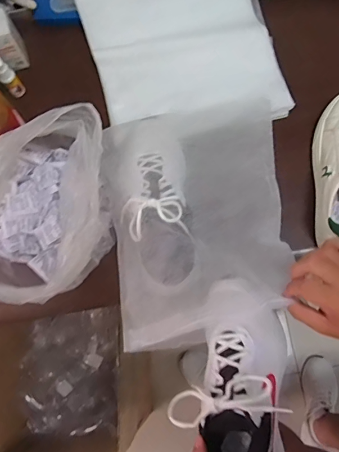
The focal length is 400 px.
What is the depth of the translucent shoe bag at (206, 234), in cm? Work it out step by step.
Edges: (163, 114), (199, 343)
Actual span ≈ 33.9 cm
Span in pixels = √((199 − 163)² + (343 − 114)²) = 232 px
Depth = focal length × actual span / span in pixels = 400 × 33.9 / 232 = 58.4 cm
